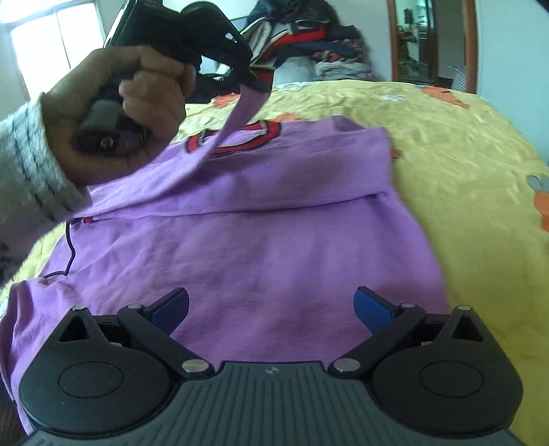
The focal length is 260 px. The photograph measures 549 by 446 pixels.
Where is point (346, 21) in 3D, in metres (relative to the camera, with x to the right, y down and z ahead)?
(0.631, -1.763, 1.668)

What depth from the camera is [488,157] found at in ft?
0.871

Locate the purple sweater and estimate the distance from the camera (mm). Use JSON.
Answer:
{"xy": [261, 247], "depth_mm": 222}

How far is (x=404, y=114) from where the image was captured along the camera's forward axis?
1.321 feet

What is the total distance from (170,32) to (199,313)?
222 mm

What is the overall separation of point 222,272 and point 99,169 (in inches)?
4.97

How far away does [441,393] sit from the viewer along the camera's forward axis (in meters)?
0.038

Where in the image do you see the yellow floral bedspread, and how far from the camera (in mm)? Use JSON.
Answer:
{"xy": [464, 164], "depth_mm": 261}

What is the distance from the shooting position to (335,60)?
166.5cm

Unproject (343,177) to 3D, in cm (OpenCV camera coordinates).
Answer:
(7.5, -5.0, 27.2)

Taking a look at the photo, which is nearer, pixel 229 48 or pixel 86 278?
pixel 229 48

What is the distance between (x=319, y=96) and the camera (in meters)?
0.542

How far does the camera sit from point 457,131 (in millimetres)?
333

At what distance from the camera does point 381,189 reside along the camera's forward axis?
0.782ft

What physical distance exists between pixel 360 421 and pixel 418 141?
377 mm

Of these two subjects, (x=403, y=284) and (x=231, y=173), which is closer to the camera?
(x=403, y=284)

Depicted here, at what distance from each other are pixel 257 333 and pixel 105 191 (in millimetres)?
376

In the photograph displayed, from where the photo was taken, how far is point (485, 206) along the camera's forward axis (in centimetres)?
20.4

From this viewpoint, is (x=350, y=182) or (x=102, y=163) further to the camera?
(x=350, y=182)
